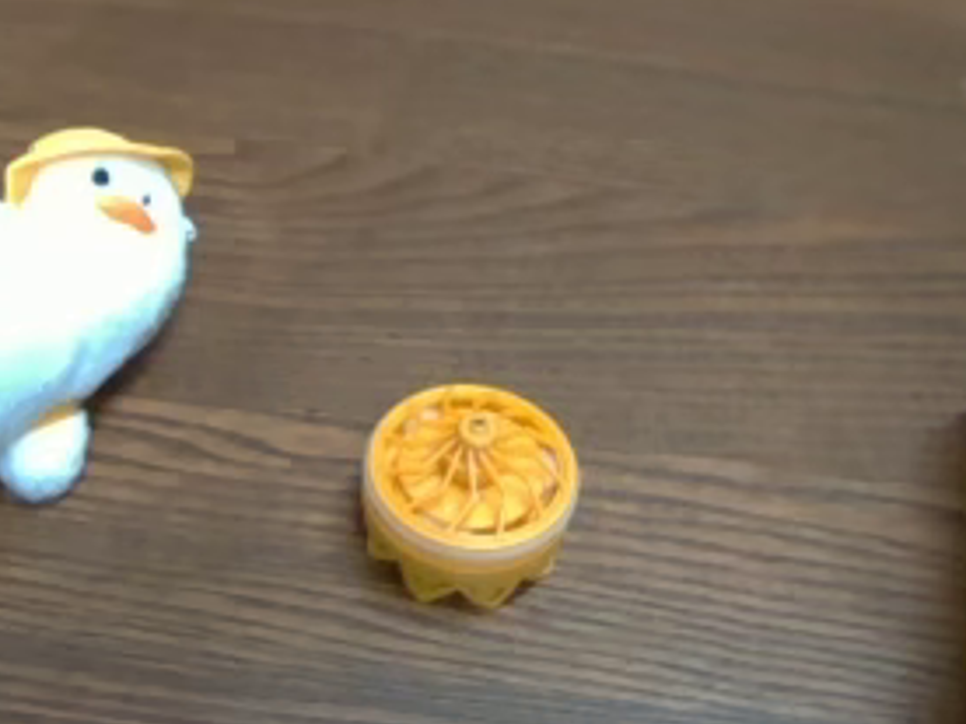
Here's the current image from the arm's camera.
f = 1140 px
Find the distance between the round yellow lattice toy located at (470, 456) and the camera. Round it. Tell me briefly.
It's 0.27 m away.
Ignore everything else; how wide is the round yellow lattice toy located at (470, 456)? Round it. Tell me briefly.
Something like 0.05 m.
